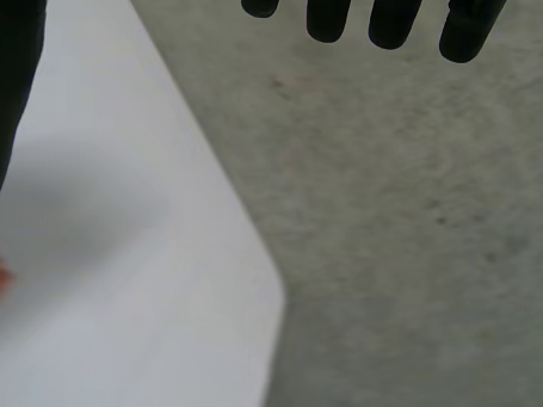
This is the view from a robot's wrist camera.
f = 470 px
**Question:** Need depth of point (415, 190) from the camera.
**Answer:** 56.3 centimeters

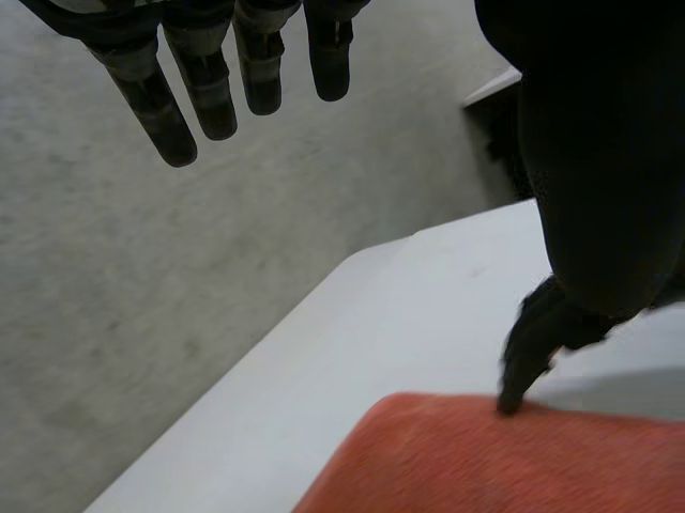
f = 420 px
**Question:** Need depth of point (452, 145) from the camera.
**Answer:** 151.4 centimeters

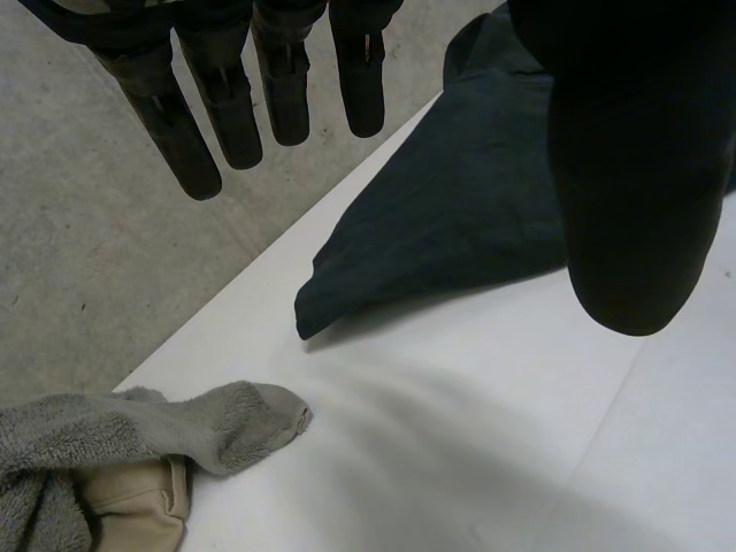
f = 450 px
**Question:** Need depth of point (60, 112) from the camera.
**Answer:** 51.4 centimeters

